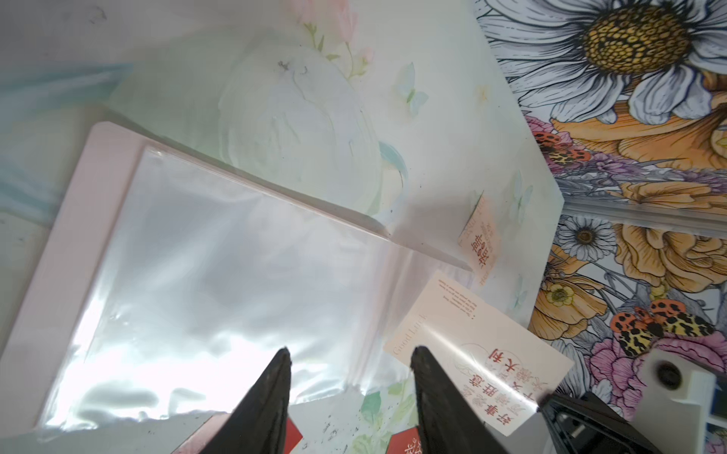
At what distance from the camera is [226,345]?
0.173 m

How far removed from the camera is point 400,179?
0.855 ft

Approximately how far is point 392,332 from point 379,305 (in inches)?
1.59

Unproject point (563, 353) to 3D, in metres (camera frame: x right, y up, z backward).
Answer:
(0.557, -0.335, -0.680)

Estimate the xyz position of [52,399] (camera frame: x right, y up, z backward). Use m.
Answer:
(-0.148, -0.082, -0.124)

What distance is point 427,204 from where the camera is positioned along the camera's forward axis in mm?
299

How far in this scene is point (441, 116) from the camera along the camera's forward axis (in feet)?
0.939

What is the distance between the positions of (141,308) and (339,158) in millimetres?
156

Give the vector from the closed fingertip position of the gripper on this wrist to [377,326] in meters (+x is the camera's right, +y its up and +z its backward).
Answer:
(0.022, -0.051, -0.164)

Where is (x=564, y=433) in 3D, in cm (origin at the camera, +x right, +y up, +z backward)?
(18.4, -17.6, -22.4)

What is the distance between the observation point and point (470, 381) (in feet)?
0.770

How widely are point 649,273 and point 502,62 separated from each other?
0.647 metres

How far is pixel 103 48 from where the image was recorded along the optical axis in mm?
116

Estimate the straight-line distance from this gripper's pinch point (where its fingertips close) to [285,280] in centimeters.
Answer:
11.4

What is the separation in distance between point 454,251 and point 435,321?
0.145 metres

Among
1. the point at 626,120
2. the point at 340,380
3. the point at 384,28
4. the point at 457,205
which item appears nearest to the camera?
the point at 384,28

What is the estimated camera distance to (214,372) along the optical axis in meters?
0.170

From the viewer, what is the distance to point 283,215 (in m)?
0.185

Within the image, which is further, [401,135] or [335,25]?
[401,135]

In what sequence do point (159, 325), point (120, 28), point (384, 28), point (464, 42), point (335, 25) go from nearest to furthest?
point (120, 28), point (159, 325), point (335, 25), point (384, 28), point (464, 42)

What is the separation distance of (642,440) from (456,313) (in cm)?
16.9

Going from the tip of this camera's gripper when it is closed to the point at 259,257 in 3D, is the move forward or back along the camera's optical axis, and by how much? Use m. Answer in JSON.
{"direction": "forward", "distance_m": 0.083}

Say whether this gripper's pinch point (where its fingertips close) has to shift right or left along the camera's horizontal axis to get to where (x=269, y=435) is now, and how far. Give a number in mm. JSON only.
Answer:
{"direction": "left", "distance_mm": 25}

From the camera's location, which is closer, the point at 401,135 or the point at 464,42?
the point at 401,135

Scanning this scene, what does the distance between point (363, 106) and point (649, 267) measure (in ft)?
2.718

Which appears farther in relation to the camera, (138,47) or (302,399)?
(302,399)

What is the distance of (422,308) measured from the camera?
9.42 inches
